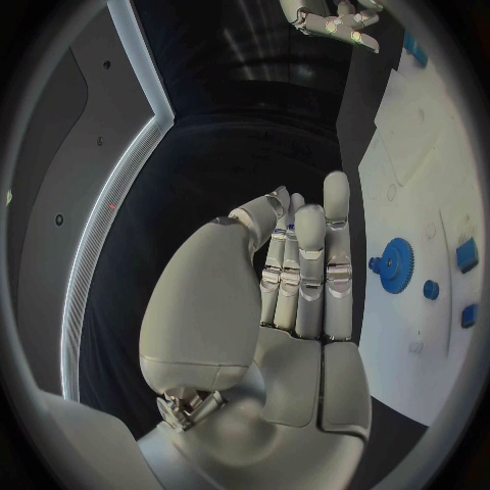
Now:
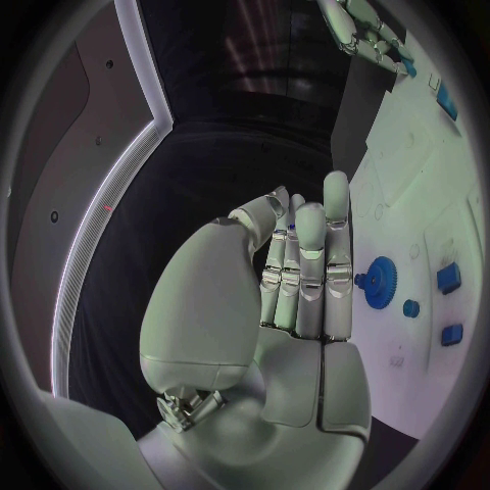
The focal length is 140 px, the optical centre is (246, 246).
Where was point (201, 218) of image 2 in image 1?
[207, 210]
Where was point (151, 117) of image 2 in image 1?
[152, 114]
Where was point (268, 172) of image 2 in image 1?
[274, 159]
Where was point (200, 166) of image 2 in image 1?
[204, 158]
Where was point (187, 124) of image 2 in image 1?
[188, 117]
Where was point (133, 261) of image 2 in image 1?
[139, 258]
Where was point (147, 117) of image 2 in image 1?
[148, 114]
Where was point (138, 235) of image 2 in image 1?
[144, 231]
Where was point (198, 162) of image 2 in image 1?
[201, 155]
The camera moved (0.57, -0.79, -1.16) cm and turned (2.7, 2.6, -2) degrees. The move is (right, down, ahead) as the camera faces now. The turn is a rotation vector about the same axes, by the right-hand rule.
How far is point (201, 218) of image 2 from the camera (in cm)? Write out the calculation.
In image 1: (207, 210)
Lens distortion: too large to triangulate
Depth by eye: about 78.7 cm
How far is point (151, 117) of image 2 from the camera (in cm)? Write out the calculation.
In image 1: (152, 114)
Lens distortion: too large to triangulate
Depth by eye: about 104.9 cm
